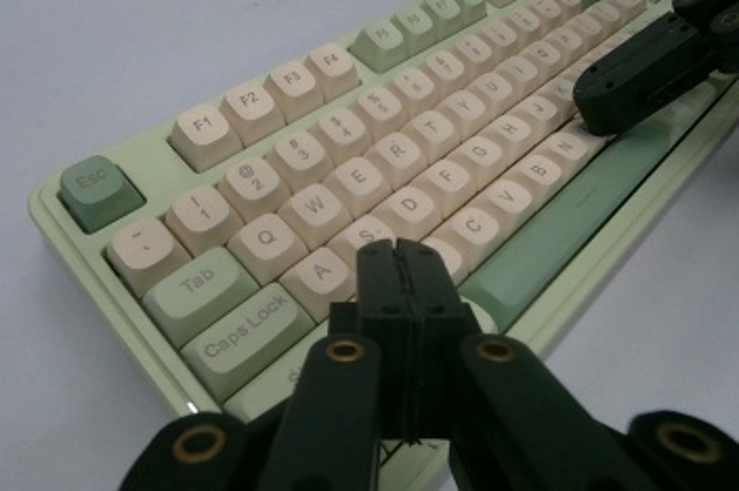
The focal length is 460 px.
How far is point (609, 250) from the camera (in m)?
0.15
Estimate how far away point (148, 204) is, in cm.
14.2
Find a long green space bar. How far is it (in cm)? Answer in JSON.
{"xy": [572, 198], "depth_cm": 15.6}
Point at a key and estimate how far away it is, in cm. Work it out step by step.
Position in the image: (328, 275)
Edges: (300, 301), (343, 261)
Apparent size = √((343 − 300)² + (301 − 261)²) = 59 px
Real size ≈ 1.7 cm
Depth = focal length × real size / apparent size = 460 × 1.7 / 59 = 13.3 cm
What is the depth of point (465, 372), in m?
0.07
